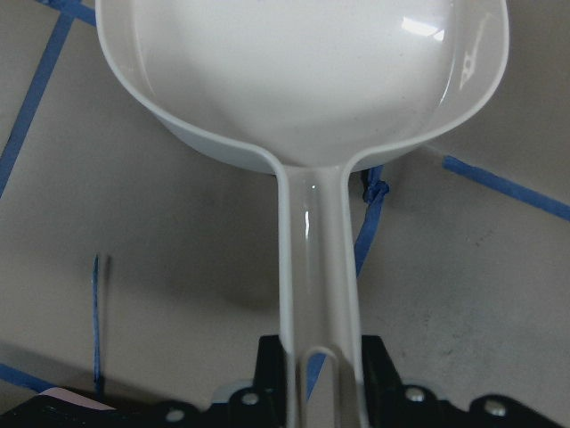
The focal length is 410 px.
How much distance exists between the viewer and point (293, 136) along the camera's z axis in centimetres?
22.6

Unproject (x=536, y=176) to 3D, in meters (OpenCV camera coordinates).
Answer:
(0.171, -0.027, 0.283)

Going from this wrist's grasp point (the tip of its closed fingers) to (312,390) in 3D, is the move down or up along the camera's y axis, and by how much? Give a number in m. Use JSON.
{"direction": "down", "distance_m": 0.023}

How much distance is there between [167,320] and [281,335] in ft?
0.503

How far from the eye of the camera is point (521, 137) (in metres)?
0.283

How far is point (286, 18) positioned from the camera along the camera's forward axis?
0.224 meters

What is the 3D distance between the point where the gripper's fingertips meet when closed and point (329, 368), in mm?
32

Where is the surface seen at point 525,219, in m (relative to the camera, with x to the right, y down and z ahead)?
(0.163, 0.003, 0.283)

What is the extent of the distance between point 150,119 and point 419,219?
193mm

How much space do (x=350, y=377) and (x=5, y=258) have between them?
0.810 ft

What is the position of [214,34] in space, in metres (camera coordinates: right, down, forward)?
(-0.040, -0.098, 0.223)

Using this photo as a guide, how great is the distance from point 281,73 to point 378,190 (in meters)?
0.103

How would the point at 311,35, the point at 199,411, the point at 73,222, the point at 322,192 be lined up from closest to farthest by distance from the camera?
the point at 199,411
the point at 322,192
the point at 311,35
the point at 73,222

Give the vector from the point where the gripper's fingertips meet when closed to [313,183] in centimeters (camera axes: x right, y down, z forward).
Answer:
(-0.1, -7.1, 1.3)

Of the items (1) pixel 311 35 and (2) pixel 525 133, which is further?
(2) pixel 525 133

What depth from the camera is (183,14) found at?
0.221m

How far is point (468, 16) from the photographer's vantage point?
227 mm

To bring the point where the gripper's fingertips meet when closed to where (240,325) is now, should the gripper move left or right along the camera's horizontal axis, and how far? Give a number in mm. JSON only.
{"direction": "left", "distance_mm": 44}

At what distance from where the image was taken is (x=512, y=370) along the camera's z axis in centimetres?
28.2

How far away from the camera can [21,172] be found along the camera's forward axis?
0.272m

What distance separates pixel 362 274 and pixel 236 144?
149 millimetres

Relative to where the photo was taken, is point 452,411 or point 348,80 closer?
point 452,411

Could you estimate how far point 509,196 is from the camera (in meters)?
0.282

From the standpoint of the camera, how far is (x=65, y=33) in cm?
27.4

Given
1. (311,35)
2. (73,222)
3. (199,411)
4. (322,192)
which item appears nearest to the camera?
(199,411)

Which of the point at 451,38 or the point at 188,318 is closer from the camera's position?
the point at 451,38

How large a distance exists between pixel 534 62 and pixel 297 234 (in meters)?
0.233
